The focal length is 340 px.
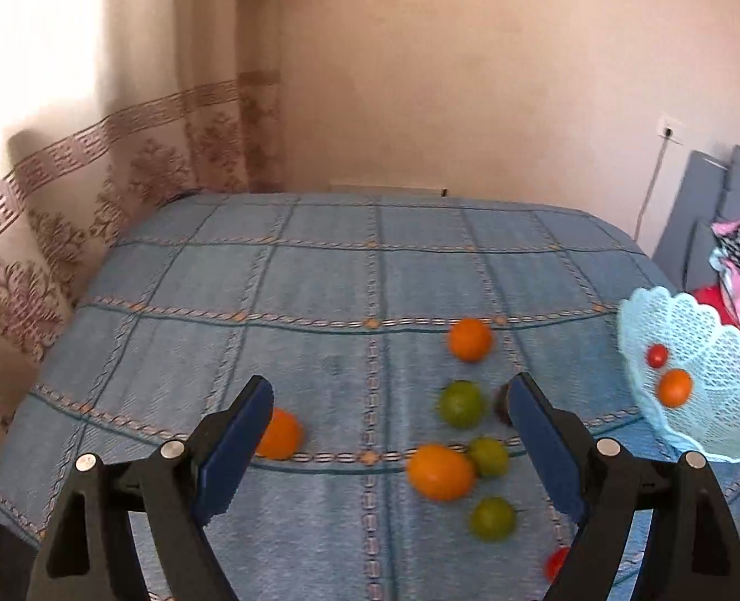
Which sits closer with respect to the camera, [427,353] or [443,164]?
[427,353]

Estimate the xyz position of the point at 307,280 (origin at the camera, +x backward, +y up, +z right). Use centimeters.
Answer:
(-35.6, 2.1, -6.6)

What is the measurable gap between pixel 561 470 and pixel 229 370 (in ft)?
0.85

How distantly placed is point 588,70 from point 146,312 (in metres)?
1.36

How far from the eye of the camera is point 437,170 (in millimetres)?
1112

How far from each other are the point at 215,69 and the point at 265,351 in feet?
2.12

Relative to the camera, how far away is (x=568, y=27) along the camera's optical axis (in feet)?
2.32

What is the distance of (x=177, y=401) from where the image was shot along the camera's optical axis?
0.24m

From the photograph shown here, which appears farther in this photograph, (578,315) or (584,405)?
(578,315)

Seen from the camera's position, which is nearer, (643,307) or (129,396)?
(129,396)

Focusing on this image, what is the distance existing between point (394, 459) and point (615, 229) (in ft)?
1.76

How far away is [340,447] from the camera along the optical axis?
0.23 meters

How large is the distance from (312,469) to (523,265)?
33.2 centimetres

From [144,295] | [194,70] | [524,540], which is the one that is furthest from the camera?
[194,70]

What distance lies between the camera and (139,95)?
39.4cm

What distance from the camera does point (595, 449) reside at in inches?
2.52

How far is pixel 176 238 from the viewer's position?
408mm

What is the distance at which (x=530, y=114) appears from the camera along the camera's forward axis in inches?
37.10

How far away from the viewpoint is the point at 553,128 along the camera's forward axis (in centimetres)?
96.1

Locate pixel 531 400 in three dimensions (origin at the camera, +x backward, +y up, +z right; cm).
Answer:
(-8.9, -3.0, 4.7)

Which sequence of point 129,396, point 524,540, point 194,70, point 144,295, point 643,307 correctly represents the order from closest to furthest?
point 524,540, point 129,396, point 643,307, point 144,295, point 194,70

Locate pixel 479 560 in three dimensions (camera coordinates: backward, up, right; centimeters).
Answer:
(-16.2, -16.7, 6.6)

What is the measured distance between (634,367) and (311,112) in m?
1.12
